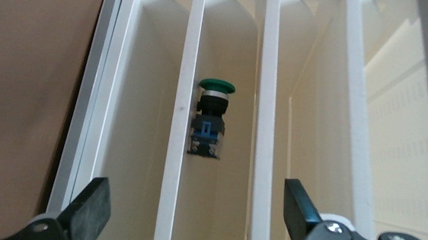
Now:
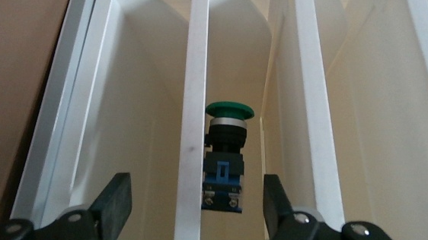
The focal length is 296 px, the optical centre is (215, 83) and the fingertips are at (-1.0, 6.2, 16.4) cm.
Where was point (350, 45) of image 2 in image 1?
[320, 41]
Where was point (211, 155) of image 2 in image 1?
[199, 117]
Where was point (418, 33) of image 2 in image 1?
[349, 41]
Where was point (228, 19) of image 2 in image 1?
[221, 16]
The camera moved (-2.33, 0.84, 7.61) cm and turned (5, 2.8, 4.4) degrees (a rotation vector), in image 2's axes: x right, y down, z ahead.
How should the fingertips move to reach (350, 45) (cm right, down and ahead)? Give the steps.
Same point in image 1: (320, 41)
Lens distortion: small
With the camera's turn undone = (320, 41) rotated by (-5, -2.8, -4.4) degrees = (301, 60)
Shift in x = 301 − 350 = -49 px
Pixels from centre = 301 − 215 = 86 px
Depth = (focal length × move right − pixels from centre × move ahead) / shift = (296 × (-2.33) − 86 × 7.61) / (-49) = (-689.68 − 654.46) / (-49) = -1344.14 / (-49) = 27.4 cm
Right of the camera = (x − centre x) × depth / focal length = (350 − 215) × 27.4 / 296 = 12.5 cm
Down from the camera = (y − centre y) × depth / focal length = (45 − 83) × 27.4 / 296 = -3.5 cm
From the fingertips = (right, down, depth) − fingertips = (12.5, -3.5, 27.4) − (-1.0, 6.2, 16.4) = (13.5, -9.7, 11.0) cm
If I closed now, would that point be between the fingertips? no
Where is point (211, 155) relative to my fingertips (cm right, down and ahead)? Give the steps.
Same point in image 1: (199, 117)
Lens distortion: small
With the camera's turn undone = (199, 117) rotated by (-5, -2.8, -4.4) degrees = (188, 145)
Shift in x = 188 − 211 = -23 px
Pixels from centre = 188 − 215 = -27 px
Depth = (focal length × move right − pixels from centre × move ahead) / shift = (296 × (-2.33) − (-27) × 7.61) / (-23) = (-689.68 − (-205.47)) / (-23) = -484.21 / (-23) = 21.1 cm
Right of the camera = (x − centre x) × depth / focal length = (211 − 215) × 21.1 / 296 = -0.3 cm
Down from the camera = (y − centre y) × depth / focal length = (155 − 83) × 21.1 / 296 = 5.1 cm
From the fingertips = (right, down, depth) − fingertips = (-0.3, 5.1, 21.1) − (-1.0, 6.2, 16.4) = (0.7, -1.1, 4.7) cm
If I closed now, would that point be between the fingertips? no
